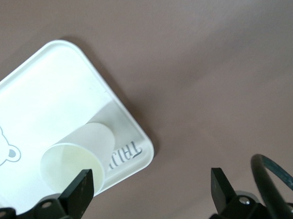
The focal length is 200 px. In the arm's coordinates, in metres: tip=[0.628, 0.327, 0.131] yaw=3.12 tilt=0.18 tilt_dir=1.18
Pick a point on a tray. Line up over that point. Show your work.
Tray: pixel (45, 92)
Spot straight below the gripper: (162, 114)
Gap right in the picture: about -0.167 m
Gap up in the picture: about 0.034 m
Picture right, in the arm's axes = (cos(yaw), sin(yaw)) = (cos(3.12), sin(3.12)) = (-1.000, 0.022)
Picture up, in the arm's axes = (-sin(yaw), cos(yaw)) = (-0.022, -1.000)
Move = gap right * picture right + gap up * picture up = -0.167 * (-1.000, 0.022) + 0.034 * (-0.022, -1.000) = (0.166, -0.038) m
Target = tip + move = (0.628, 0.327) + (0.166, -0.038) = (0.794, 0.289) m
Distance to move = sqrt(0.166^2 + (-0.038)^2) = 0.170 m
Lined up to begin with (within 0.02 m)? 0.170 >= 0.02, so no
